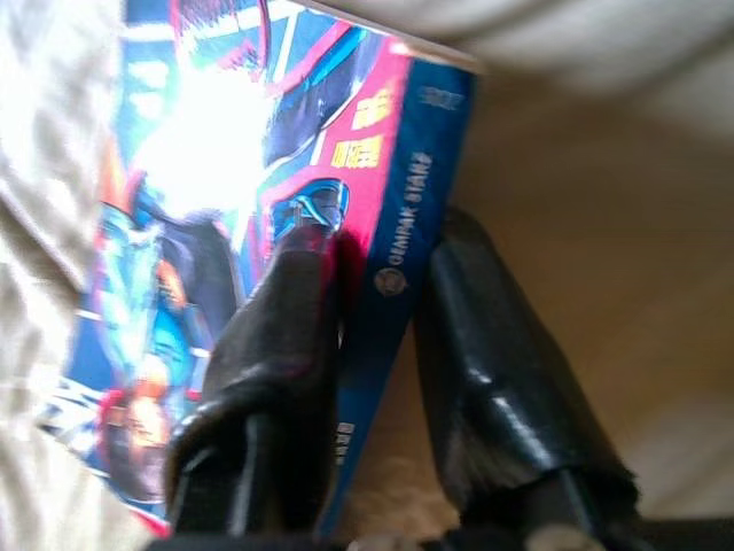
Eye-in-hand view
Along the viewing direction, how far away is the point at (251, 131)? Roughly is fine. 12 cm
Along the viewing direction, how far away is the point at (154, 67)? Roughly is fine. 15 cm
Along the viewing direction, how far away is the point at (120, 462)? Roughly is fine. 19 cm
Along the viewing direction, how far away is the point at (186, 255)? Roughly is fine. 15 cm
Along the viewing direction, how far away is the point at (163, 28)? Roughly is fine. 15 cm
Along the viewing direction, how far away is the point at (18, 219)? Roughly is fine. 22 cm
